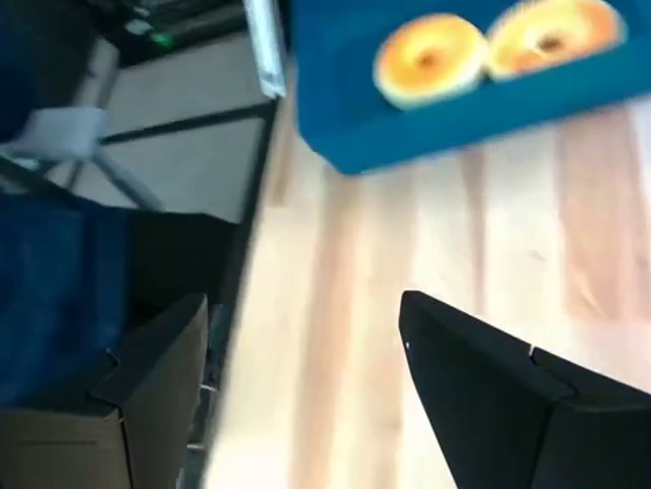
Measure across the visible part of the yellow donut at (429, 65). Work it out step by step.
Physical span: about 8.3 cm
Edge pixels: (375, 74), (485, 42)
Apparent span = sqrt((485 - 375)^2 + (74 - 42)^2) = 115 px
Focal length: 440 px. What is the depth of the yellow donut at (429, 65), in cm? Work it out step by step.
Distance = focal length * physical span / apparent span = 440 * 8.3 / 115 = 31.8 cm
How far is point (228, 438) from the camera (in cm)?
33.0
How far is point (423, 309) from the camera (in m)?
0.095
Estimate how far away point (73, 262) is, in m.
0.719
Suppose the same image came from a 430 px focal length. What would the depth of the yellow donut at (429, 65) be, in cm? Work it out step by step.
Distance = focal length * physical span / apparent span = 430 * 8.3 / 115 = 31.0 cm
